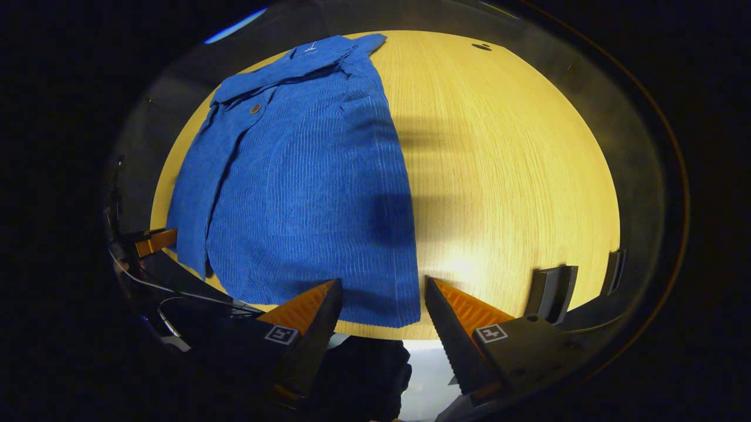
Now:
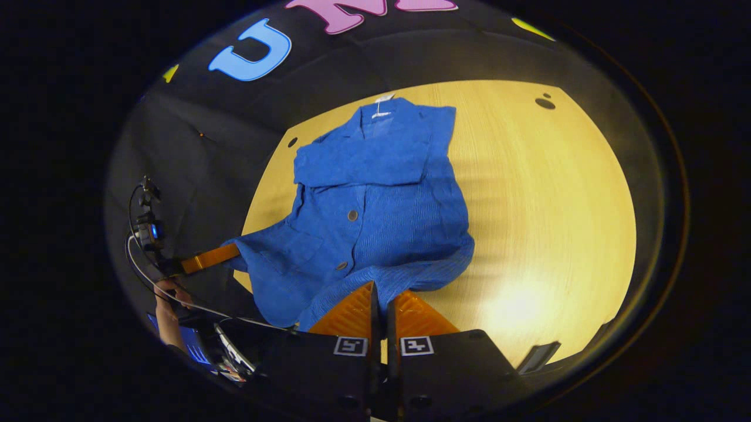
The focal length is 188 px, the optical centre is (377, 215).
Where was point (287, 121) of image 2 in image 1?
[225, 74]
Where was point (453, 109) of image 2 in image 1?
[383, 35]
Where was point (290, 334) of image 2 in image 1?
on the gripper
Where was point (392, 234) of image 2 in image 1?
[291, 111]
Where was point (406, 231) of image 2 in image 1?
[308, 105]
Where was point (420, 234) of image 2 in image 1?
[324, 104]
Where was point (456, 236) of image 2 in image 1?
[368, 97]
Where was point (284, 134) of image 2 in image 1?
[219, 84]
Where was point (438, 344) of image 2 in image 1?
on the gripper
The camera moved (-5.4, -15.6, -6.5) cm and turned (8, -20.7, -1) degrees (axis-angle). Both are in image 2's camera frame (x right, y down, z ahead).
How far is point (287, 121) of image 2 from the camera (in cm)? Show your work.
In image 1: (225, 74)
Lens distortion: too large to triangulate
Depth by eye ≈ 68.6 cm
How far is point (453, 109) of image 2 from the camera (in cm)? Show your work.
In image 1: (383, 35)
Lens distortion: too large to triangulate
Depth by eye ≈ 33.1 cm
